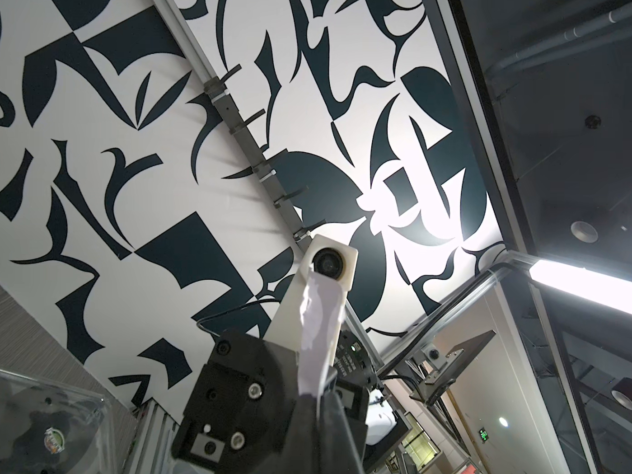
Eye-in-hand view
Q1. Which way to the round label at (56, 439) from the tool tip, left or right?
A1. left

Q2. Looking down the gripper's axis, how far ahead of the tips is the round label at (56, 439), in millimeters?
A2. 131

